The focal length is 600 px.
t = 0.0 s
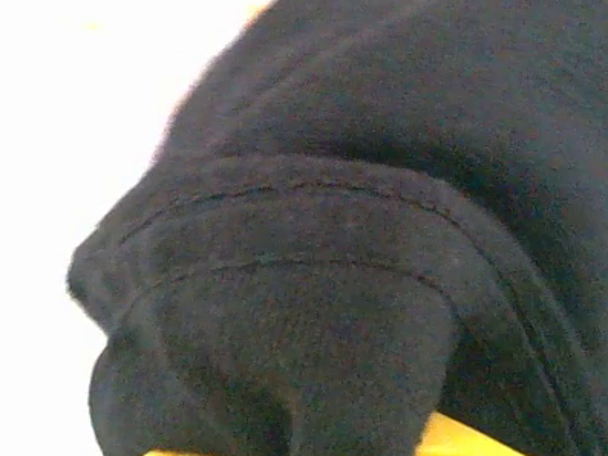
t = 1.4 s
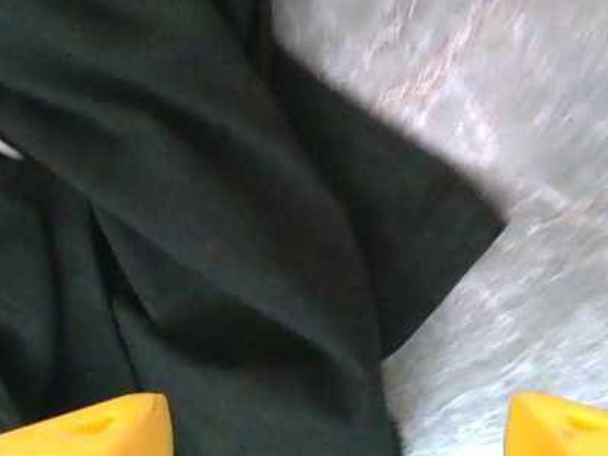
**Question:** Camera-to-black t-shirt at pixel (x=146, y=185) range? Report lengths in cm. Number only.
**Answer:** 17.0

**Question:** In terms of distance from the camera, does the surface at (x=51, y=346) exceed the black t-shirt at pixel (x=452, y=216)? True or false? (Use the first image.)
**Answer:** true

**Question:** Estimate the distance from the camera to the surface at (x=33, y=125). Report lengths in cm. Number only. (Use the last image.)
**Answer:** 18.4

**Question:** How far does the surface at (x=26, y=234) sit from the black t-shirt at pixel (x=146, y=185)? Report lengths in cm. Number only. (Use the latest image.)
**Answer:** 5.3

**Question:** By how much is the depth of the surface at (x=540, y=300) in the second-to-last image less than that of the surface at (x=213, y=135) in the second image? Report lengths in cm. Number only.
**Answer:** 9.6

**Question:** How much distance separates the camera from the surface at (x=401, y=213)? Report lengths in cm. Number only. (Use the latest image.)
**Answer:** 18.8

